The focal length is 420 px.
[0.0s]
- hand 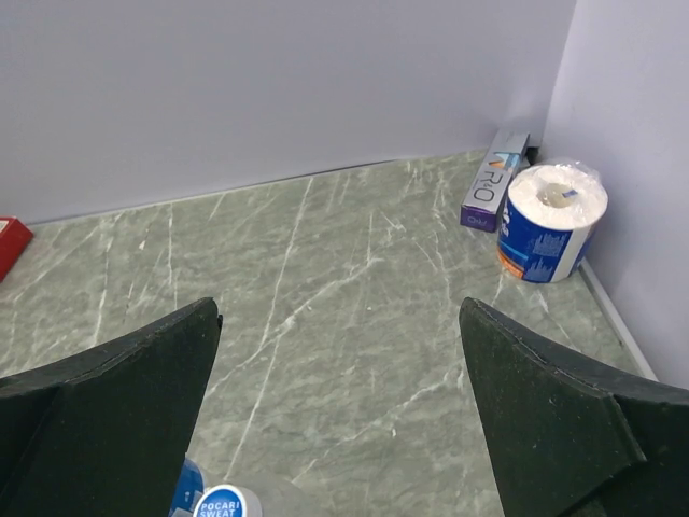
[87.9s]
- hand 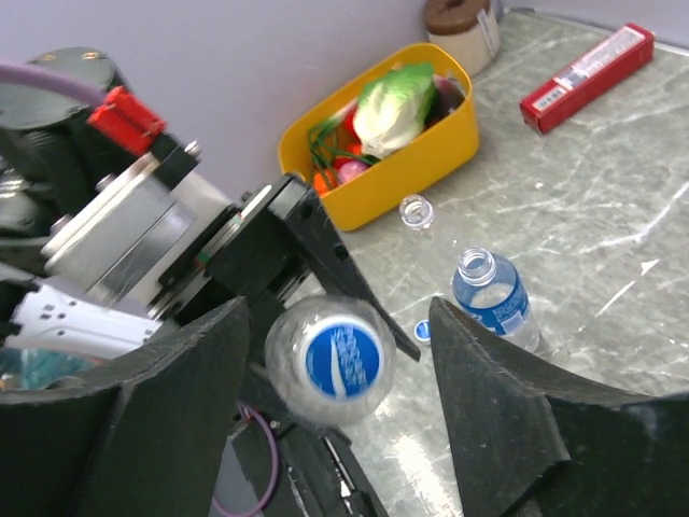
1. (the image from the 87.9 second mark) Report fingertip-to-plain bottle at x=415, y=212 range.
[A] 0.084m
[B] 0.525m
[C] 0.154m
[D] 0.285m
D
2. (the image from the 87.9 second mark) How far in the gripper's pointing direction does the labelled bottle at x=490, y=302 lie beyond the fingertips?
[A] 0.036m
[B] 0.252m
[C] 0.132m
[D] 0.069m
C
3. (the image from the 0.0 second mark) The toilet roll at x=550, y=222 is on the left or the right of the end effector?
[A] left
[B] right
B
